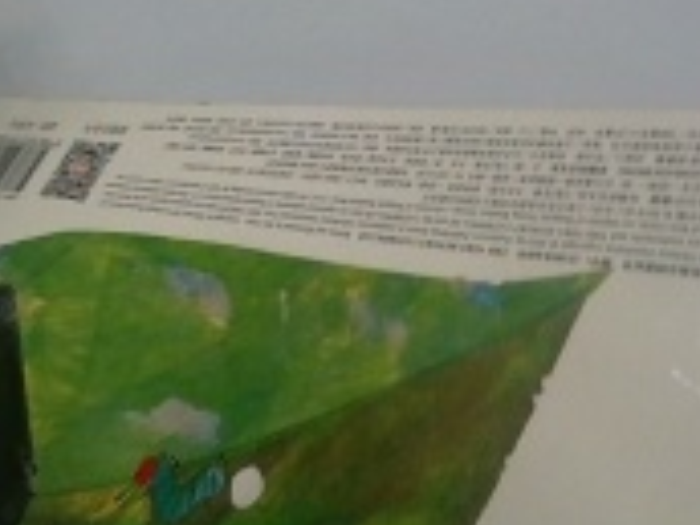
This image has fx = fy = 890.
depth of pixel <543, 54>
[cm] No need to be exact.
Approximately 19cm
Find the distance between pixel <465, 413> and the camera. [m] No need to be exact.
Approximately 0.11m
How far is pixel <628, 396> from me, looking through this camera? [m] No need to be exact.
Approximately 0.10m
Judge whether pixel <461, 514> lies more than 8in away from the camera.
No
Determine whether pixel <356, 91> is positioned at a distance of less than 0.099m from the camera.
No
